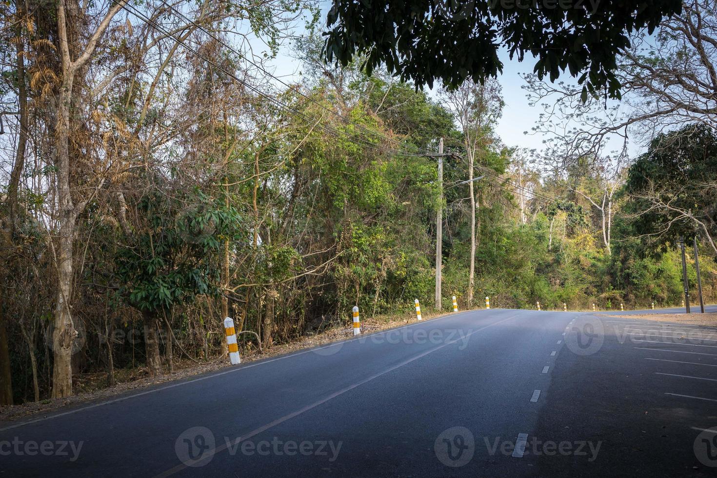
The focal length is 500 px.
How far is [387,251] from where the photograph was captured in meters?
22.4

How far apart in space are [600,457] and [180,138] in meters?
10.7

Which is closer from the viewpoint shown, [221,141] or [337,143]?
[221,141]

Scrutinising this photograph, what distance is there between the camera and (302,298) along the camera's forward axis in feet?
63.1

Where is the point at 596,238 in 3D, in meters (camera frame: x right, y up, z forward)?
(28.47, 0.09, 60.34)

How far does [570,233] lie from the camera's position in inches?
2367

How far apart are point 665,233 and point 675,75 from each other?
13491 millimetres

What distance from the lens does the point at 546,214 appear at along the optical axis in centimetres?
6025

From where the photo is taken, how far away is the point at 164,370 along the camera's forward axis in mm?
12930

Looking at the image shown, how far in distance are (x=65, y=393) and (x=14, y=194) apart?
4.26 metres

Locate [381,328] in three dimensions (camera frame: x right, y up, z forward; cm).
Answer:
(83, -318, 1802)

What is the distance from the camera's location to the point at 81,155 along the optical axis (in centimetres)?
1025

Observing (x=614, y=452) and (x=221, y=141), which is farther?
(x=221, y=141)

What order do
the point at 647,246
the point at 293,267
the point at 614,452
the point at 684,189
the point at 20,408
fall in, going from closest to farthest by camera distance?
1. the point at 614,452
2. the point at 20,408
3. the point at 293,267
4. the point at 684,189
5. the point at 647,246

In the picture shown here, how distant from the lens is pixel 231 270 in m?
14.8

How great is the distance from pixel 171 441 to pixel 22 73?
9.02 metres

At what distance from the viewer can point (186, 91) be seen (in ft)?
41.4

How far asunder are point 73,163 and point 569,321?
1858 cm

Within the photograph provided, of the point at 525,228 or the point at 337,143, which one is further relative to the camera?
the point at 525,228

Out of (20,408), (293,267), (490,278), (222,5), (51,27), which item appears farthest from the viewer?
(490,278)

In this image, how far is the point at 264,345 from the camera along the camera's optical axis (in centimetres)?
1669

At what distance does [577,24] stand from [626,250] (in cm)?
4853

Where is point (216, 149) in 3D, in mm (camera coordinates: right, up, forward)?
(-3686, 2341, 13109)
